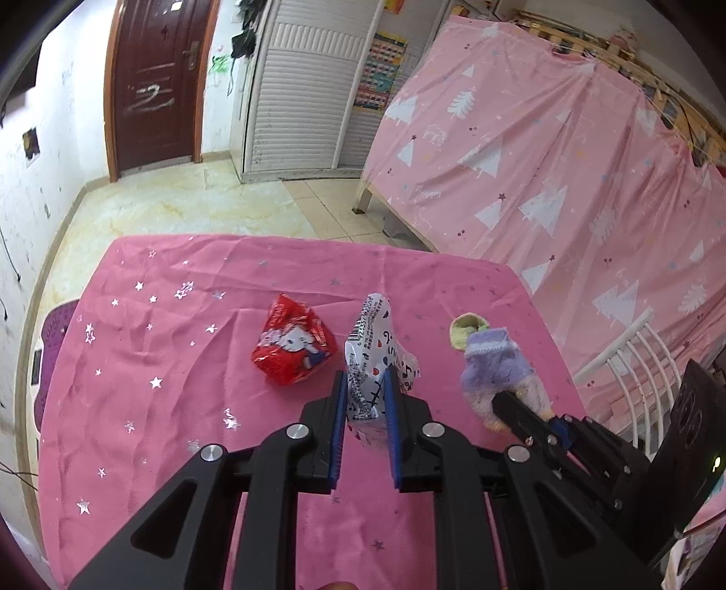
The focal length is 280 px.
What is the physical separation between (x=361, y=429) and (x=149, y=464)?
0.15 meters

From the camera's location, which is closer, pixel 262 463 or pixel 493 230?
pixel 262 463

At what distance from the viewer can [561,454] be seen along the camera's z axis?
0.11 metres

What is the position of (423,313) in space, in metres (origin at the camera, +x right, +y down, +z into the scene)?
(0.063, 0.005, 0.293)

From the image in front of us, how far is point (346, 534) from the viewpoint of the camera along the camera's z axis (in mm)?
138

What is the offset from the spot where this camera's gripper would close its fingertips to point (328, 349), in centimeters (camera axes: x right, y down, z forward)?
(-2.8, -0.4, 8.0)

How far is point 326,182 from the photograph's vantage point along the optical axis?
2.10m

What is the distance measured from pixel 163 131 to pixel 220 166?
2.192 feet

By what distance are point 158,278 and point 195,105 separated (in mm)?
2377

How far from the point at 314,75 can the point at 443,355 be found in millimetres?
2024

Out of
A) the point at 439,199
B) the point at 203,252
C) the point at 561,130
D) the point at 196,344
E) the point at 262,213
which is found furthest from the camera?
the point at 262,213

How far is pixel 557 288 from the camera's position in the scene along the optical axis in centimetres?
92.6

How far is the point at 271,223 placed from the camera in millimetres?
1559

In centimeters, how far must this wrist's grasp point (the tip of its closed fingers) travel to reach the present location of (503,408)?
9.3

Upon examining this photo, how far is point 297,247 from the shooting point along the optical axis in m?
0.30

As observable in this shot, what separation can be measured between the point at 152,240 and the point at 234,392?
0.22m

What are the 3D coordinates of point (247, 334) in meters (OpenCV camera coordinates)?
(-0.098, 0.021, 0.218)

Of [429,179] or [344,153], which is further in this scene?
[344,153]

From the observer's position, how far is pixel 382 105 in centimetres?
184.6

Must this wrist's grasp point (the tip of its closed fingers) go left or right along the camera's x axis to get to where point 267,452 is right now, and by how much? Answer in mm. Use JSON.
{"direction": "left", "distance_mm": 26}

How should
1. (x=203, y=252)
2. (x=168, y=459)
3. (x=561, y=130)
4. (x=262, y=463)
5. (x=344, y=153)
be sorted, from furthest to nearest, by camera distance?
(x=344, y=153) → (x=561, y=130) → (x=203, y=252) → (x=168, y=459) → (x=262, y=463)

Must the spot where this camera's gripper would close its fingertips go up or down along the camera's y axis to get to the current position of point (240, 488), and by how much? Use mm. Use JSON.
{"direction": "down", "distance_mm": 17}

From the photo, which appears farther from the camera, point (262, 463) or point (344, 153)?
point (344, 153)

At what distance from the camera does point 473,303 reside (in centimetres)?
32.7

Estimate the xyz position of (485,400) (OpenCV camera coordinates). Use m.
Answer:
(0.079, 0.060, 0.163)

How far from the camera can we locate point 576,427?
5.18 inches

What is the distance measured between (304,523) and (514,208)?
1.26m
